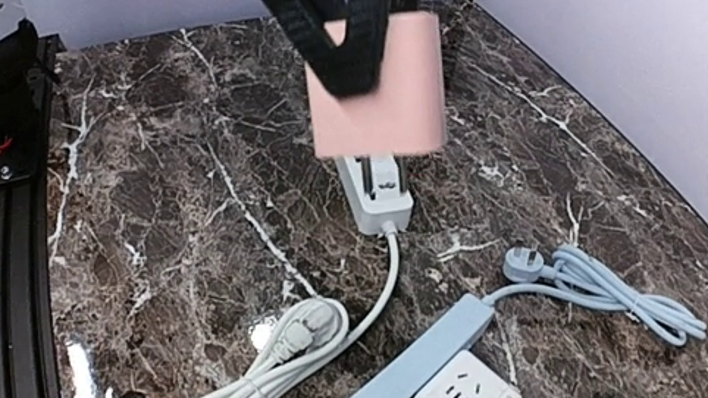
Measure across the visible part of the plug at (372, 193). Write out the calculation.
Physical size ≈ 5.7 cm
Endpoints: (348, 200), (406, 184)
Apparent size = √((406 − 348)² + (200 − 184)²) = 60 px
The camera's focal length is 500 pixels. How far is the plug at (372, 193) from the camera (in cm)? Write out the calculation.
Depth = focal length × physical size ÷ apparent size = 500 × 5.7 ÷ 60 = 47.5 cm
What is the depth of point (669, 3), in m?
0.55
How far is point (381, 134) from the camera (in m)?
0.15
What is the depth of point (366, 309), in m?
0.41
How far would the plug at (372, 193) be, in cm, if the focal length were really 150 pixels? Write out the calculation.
Depth = focal length × physical size ÷ apparent size = 150 × 5.7 ÷ 60 = 14.2 cm
